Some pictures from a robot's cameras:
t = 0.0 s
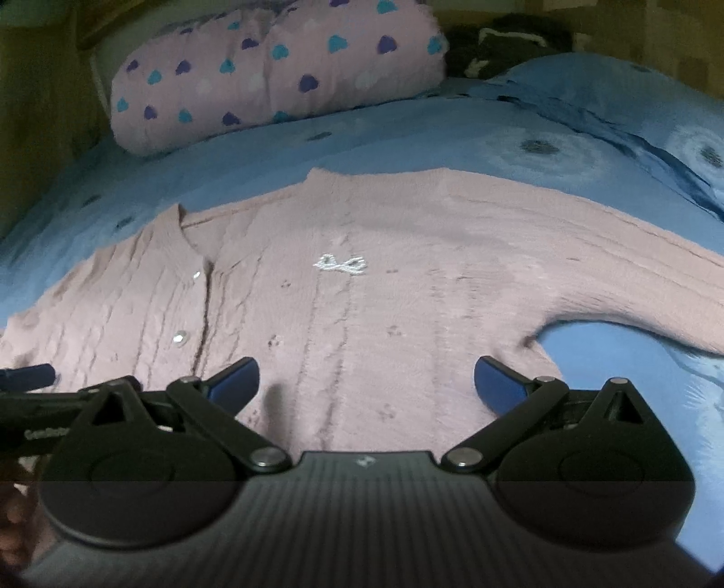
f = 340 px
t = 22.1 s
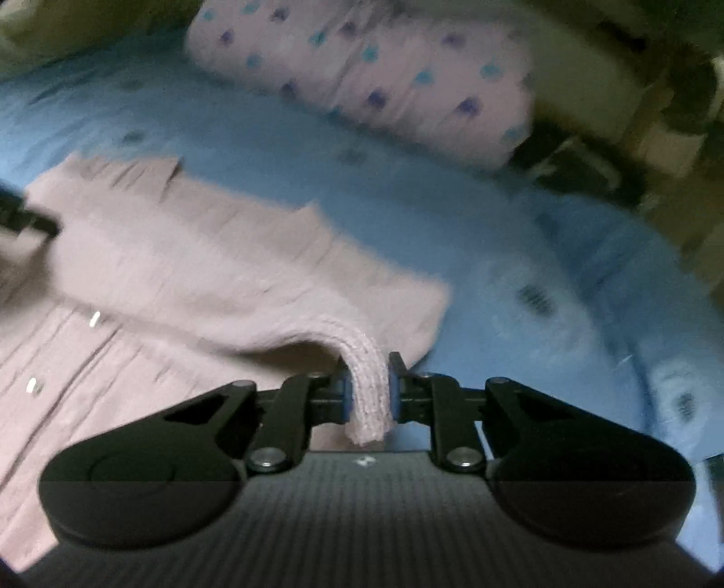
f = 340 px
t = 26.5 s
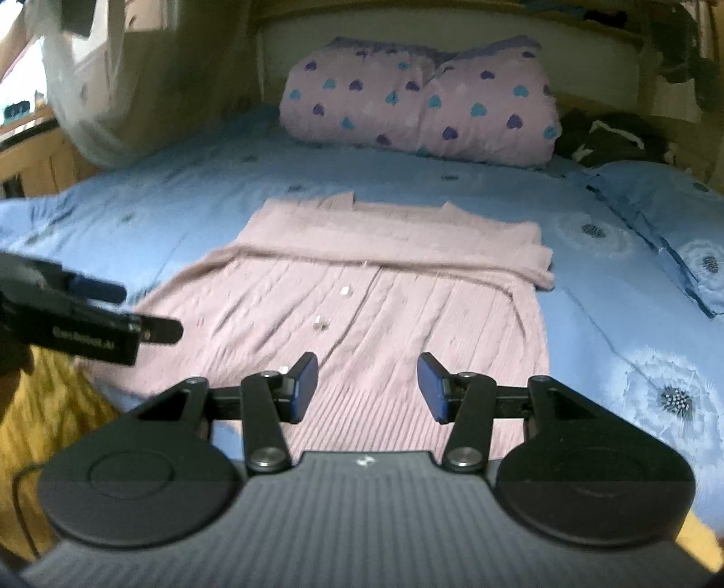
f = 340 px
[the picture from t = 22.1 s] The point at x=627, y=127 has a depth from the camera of 93.3 cm.
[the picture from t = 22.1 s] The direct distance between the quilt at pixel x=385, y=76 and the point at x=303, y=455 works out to 68.2 cm.
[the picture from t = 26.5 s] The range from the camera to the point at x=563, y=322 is 31.5 cm.
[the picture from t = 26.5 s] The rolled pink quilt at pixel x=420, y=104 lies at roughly 83.6 cm from the camera.
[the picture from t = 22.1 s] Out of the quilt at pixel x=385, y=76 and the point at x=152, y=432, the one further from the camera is the quilt at pixel x=385, y=76.
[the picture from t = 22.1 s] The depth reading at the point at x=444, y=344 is 26.5 cm.
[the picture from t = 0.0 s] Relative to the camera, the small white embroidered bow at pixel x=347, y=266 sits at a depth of 21.8 cm.
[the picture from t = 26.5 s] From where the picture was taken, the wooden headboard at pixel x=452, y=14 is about 110.0 cm away.
